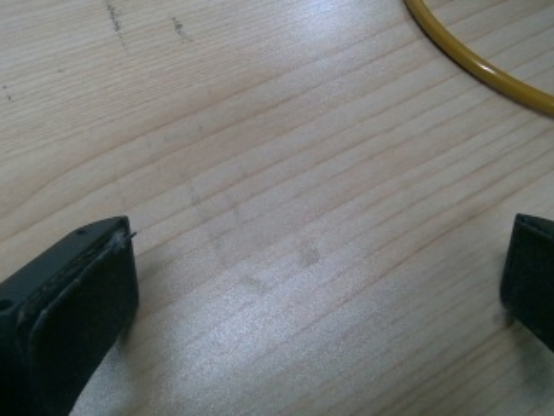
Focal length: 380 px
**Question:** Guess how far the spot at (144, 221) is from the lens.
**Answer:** 12 centimetres

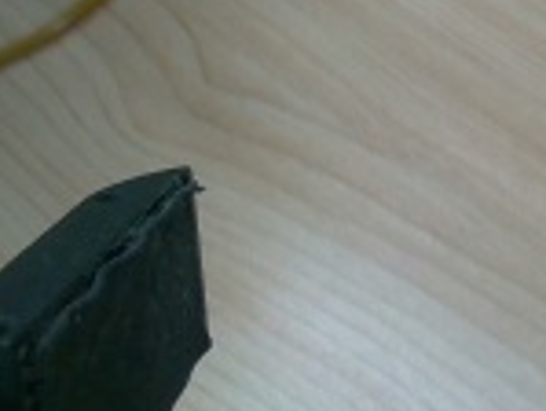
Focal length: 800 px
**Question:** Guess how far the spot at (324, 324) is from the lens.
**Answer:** 21 centimetres

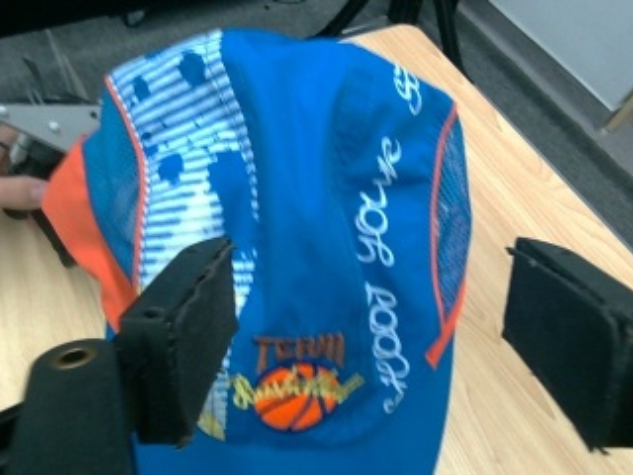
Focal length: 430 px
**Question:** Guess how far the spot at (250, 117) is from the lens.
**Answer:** 14 centimetres

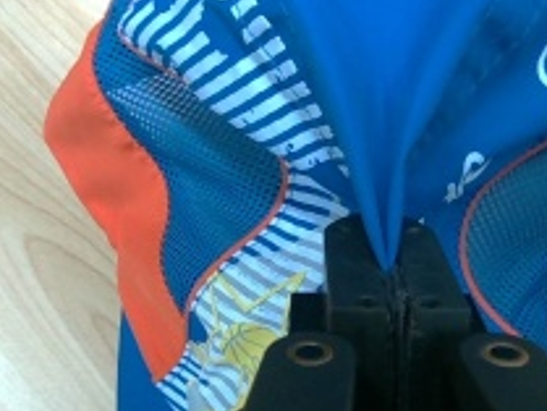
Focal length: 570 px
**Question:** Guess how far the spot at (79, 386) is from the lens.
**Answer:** 22 centimetres

